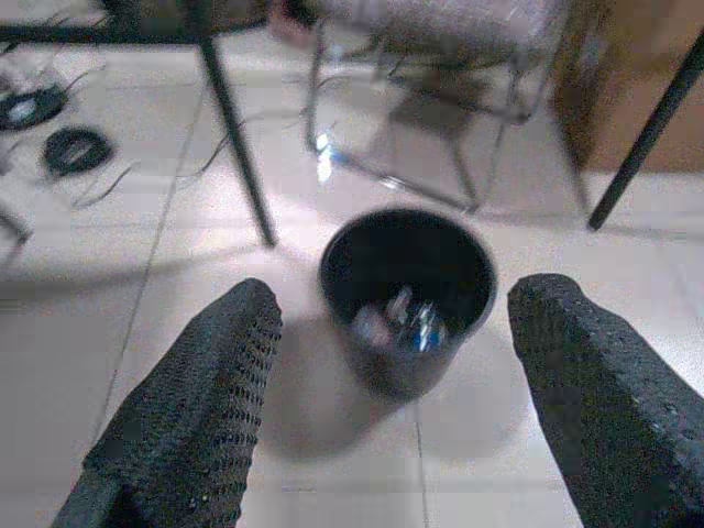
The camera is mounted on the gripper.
depth of the spot at [256, 265]	0.94 meters
depth of the spot at [400, 413]	0.77 meters
depth of the spot at [570, 363]	0.08 meters
